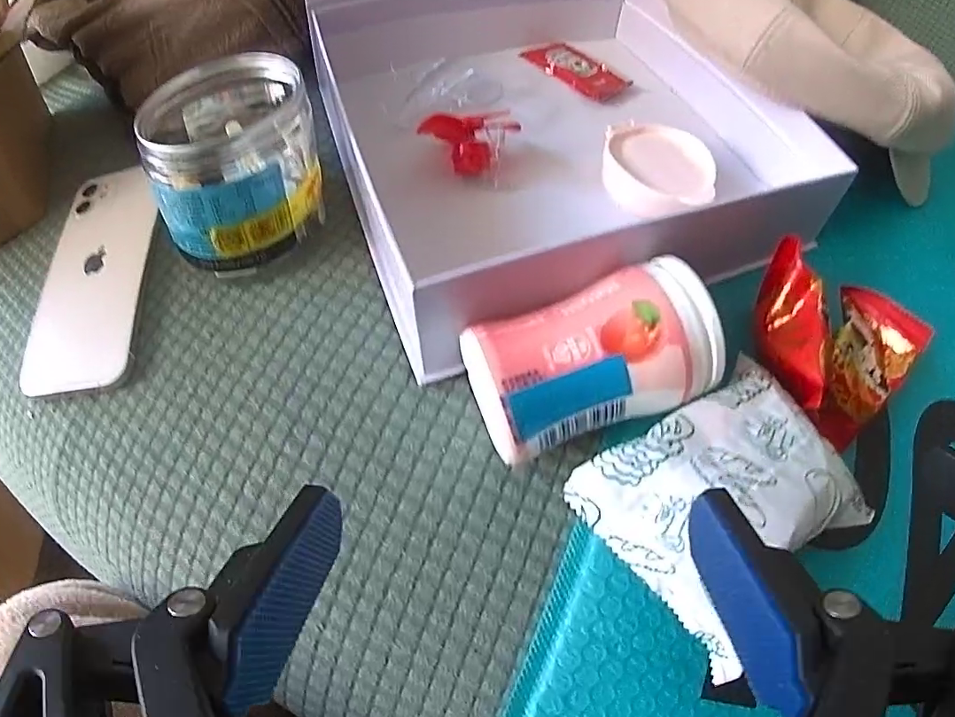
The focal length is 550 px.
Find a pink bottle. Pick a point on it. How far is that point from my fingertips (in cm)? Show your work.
Where the fingertips would meet: pixel (516, 481), depth ≈ 13.1 cm
Pink bottle: pixel (588, 360), depth ≈ 16.7 cm
Ahead = object depth − fingertip depth = 16.7 − 13.1 = 3.6 cm
Right of the fingertips ≈ 2.2 cm
Down from the fingertips ≈ -2.8 cm
Distance = √(ahead² + right² + down²) = √(3.6² + 2.2² + (-2.8)²) = 5.1 cm
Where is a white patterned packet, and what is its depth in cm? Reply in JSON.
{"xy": [721, 471], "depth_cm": 15.1}
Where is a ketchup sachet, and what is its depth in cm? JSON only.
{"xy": [575, 70], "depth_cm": 31.4}
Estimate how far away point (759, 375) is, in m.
0.184
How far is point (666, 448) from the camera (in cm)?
16.0
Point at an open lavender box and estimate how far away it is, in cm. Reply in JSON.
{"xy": [579, 253], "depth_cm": 17.9}
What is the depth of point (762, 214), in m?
0.212
